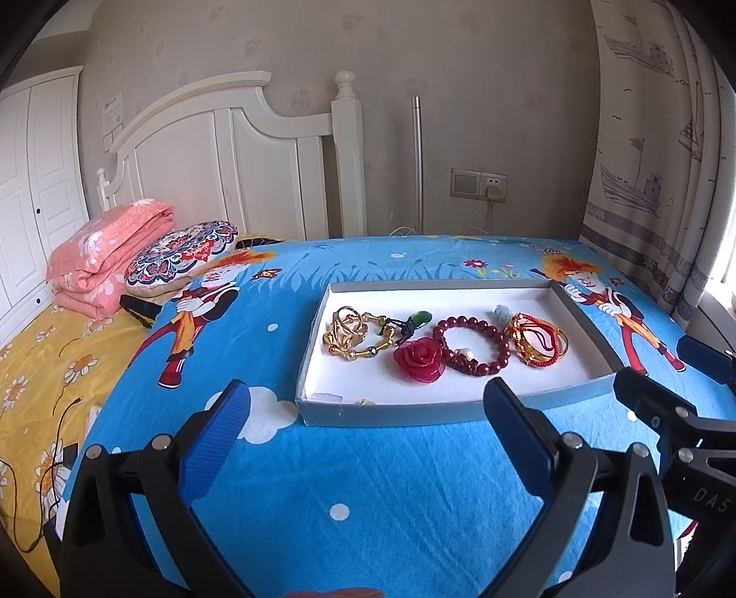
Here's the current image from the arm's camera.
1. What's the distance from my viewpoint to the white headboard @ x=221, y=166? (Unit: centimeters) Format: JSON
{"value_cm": 84.5}
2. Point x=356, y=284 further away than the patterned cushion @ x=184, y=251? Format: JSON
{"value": false}
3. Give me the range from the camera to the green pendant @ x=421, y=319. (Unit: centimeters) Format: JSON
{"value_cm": 30.6}
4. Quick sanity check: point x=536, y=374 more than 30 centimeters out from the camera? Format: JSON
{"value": false}
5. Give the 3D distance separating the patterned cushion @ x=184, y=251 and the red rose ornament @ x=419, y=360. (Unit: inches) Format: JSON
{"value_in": 25.8}
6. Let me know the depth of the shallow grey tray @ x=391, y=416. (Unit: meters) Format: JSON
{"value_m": 0.195}
